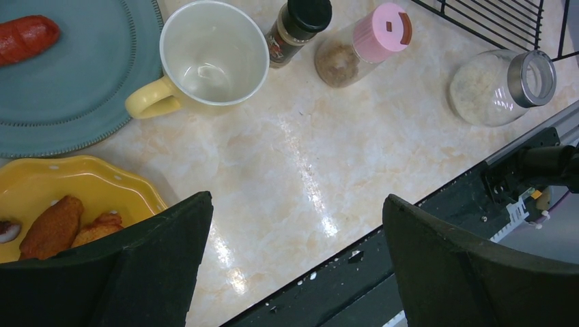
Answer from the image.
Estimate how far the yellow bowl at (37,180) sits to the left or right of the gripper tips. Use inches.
8.8 in left
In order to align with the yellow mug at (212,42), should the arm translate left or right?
left
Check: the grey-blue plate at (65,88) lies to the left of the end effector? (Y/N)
Y
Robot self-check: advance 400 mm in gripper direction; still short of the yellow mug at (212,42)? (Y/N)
N
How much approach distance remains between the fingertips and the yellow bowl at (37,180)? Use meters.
0.071 m
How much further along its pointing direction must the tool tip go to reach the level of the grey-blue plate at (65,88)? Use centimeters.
14.1 cm
